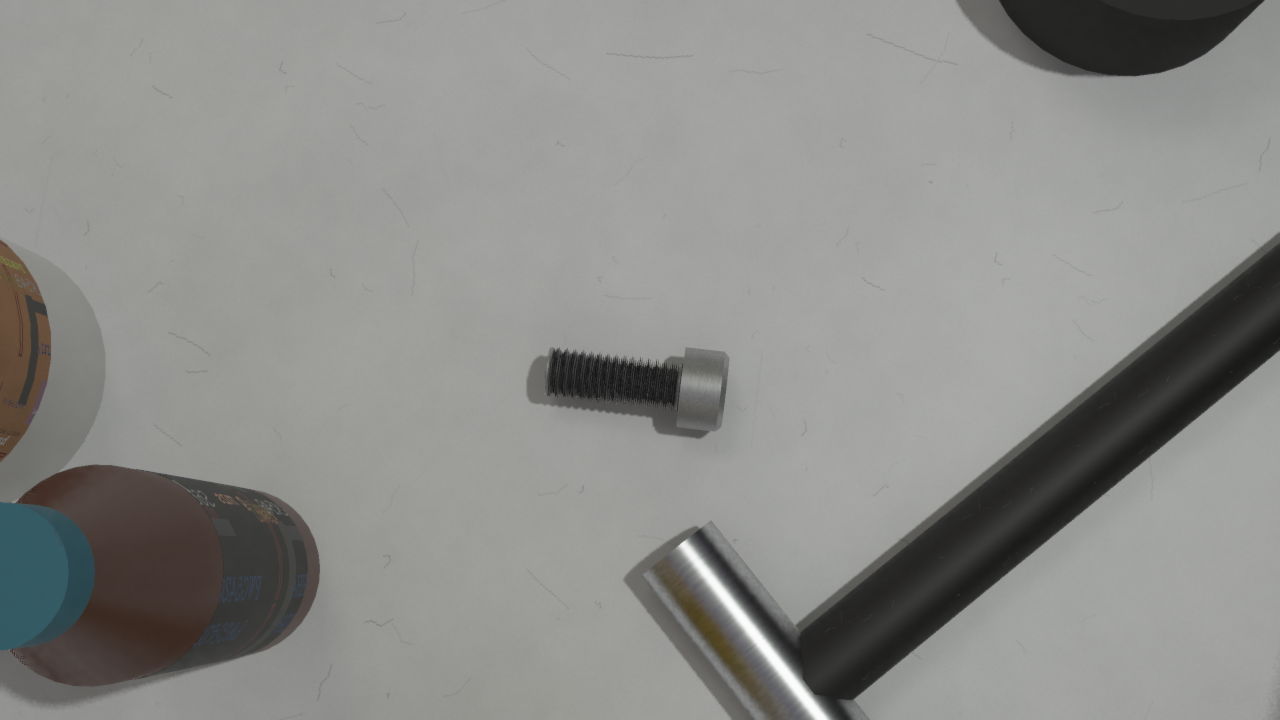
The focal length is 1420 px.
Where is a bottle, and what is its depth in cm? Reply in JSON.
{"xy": [148, 574], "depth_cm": 31.9}
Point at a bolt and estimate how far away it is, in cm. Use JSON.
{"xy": [647, 383], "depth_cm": 43.1}
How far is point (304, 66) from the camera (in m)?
0.468
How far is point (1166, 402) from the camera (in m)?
0.419
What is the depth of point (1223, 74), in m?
0.459
